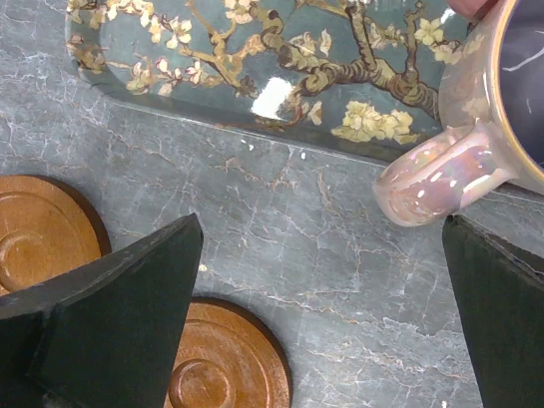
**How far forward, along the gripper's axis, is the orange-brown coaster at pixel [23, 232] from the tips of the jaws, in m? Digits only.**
0.057

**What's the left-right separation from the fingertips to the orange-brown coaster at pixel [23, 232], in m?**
left: 0.185

